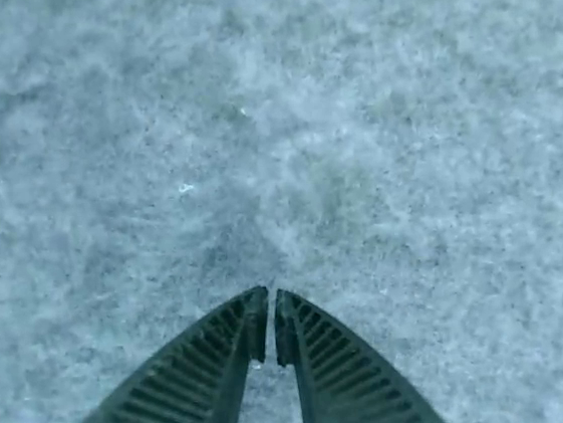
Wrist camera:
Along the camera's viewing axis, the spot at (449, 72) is 14.0 cm out.
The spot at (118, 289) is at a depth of 14.1 cm.
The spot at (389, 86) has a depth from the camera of 14.2 cm.
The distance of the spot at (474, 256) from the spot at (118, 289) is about 10.7 cm.
